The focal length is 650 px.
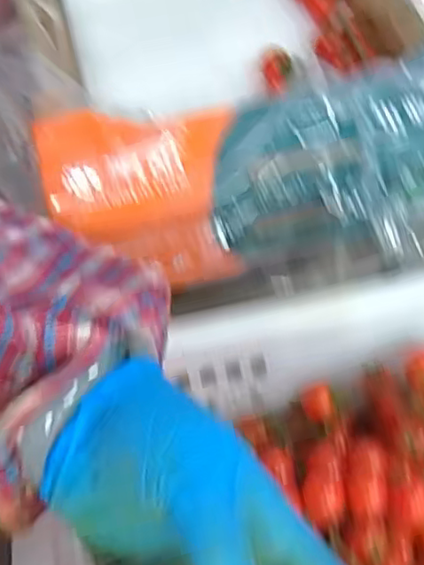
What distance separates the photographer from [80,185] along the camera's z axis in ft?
1.20

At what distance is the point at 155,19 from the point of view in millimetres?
557

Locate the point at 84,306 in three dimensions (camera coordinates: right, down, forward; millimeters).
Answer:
(-46, 8, 243)

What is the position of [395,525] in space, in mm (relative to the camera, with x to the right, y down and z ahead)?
(104, 137, 379)

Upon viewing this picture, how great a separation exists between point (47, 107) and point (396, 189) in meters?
0.22

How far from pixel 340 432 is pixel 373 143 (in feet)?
0.63

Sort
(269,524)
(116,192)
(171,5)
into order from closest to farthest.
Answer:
(269,524), (116,192), (171,5)

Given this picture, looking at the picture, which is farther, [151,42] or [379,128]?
[151,42]

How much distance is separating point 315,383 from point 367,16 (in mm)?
313

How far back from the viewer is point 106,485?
249mm

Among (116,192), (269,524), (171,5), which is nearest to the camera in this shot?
(269,524)

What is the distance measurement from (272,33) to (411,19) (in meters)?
0.13

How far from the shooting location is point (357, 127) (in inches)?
14.62

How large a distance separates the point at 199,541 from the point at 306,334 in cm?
20.3

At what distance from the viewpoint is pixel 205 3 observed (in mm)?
557

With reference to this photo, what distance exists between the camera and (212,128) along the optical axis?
378 millimetres

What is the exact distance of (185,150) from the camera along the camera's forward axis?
373 mm

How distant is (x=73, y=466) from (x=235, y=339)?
164mm

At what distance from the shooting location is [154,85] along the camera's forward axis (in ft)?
1.87

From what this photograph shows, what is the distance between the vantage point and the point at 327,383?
45.5 centimetres

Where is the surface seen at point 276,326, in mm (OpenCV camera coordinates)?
(39, 26, 394)

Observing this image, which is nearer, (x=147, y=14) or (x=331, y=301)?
(x=331, y=301)

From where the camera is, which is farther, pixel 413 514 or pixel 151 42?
pixel 151 42
